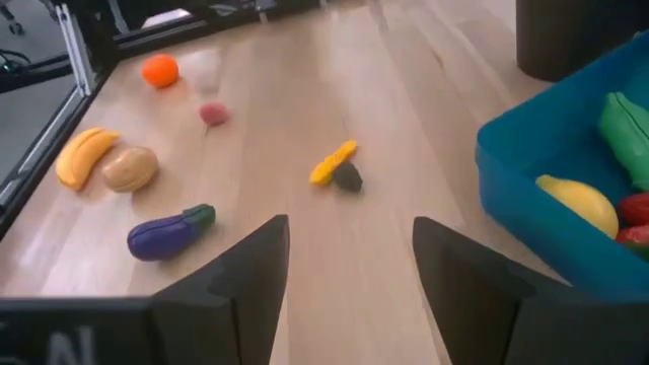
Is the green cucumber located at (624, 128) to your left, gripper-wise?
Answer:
no
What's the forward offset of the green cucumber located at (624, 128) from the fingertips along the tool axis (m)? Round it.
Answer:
Still 0.13 m.
